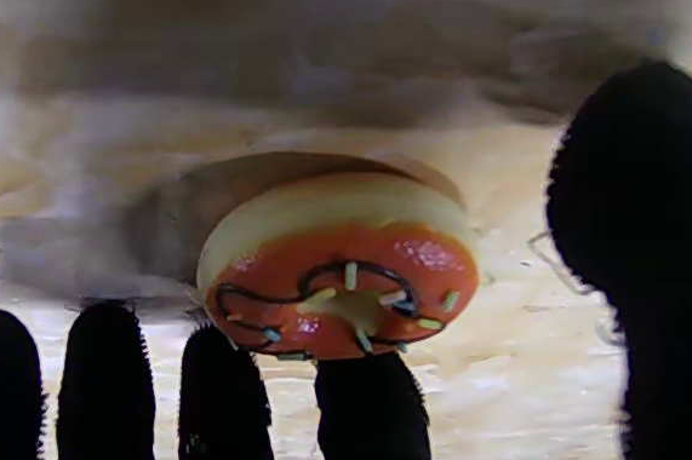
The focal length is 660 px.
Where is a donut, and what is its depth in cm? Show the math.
Pixel: (335, 260)
Endpoints: (199, 289), (471, 246)
Size in pixels = sqrt((471 - 199)^2 + (289 - 246)^2) = 275 px
Real size: about 4.7 cm
Depth = focal length * real size / size in pixels = 660 * 4.7 / 275 = 11.3 cm
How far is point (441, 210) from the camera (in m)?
0.106
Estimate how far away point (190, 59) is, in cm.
8.6
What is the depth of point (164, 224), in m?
0.122
